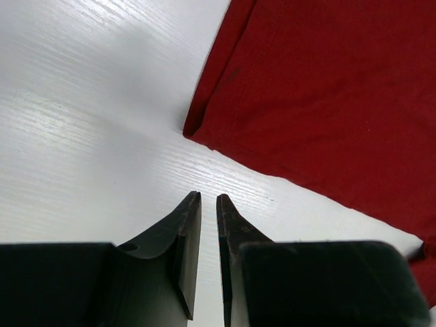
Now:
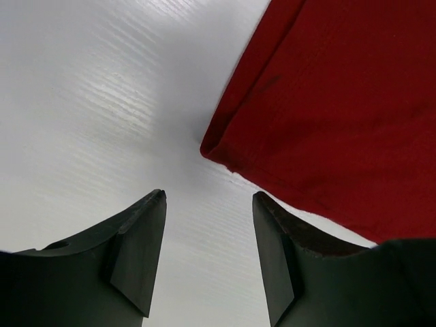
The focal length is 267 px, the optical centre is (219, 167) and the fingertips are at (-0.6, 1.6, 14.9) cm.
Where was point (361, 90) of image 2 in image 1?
[299, 75]
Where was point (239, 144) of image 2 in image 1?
[217, 124]
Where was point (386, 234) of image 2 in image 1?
[332, 186]
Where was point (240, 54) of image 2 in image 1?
[208, 53]
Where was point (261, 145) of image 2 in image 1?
[233, 124]
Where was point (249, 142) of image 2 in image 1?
[224, 123]
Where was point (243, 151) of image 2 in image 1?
[220, 130]
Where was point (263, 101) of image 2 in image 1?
[229, 90]
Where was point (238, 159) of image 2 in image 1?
[217, 136]
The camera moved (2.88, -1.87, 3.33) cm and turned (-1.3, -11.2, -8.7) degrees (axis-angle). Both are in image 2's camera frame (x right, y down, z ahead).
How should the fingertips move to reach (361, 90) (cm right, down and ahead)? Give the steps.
Match in image 1: (299, 75)
Lens distortion: small
Without the rotation = (299, 75) rotated by (1.3, 11.2, 8.7) degrees = (376, 78)
Shift in x = 376 - 361 = 15 px
Pixels from centre = 376 - 219 = 157 px
Depth = (focal length * move right - pixels from centre * move ahead) / shift = (267 * 2.88 - 157 * 3.33) / 15 = (768.96 - 522.81) / 15 = 246.15 / 15 = 16.4 cm
Right of the camera = (x - centre x) * depth / focal length = (361 - 219) * 16.4 / 267 = 8.7 cm
Down from the camera = (y - centre y) * depth / focal length = (90 - 167) * 16.4 / 267 = -4.7 cm
From the fingertips = (right, down, depth) - fingertips = (8.7, -4.7, 16.4) - (-0.6, 1.6, 14.9) = (9.3, -6.3, 1.5) cm
Between the fingers? no
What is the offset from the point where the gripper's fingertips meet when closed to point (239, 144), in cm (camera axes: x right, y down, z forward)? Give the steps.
Match in image 1: (217, 124)
Lens distortion: small
Without the rotation = (217, 124) rotated by (1.3, 11.2, 8.7) degrees = (277, 121)
Shift in x = 277 - 239 = 38 px
Pixels from centre = 277 - 219 = 58 px
Depth = (focal length * move right - pixels from centre * move ahead) / shift = (267 * 2.88 - 58 * 3.33) / 38 = (768.96 - 193.14) / 38 = 575.82 / 38 = 15.2 cm
Right of the camera = (x - centre x) * depth / focal length = (239 - 219) * 15.2 / 267 = 1.1 cm
Down from the camera = (y - centre y) * depth / focal length = (144 - 167) * 15.2 / 267 = -1.3 cm
From the fingertips = (right, down, depth) - fingertips = (1.1, -1.3, 15.2) - (-0.6, 1.6, 14.9) = (1.7, -2.9, 0.3) cm
Between the fingers? no
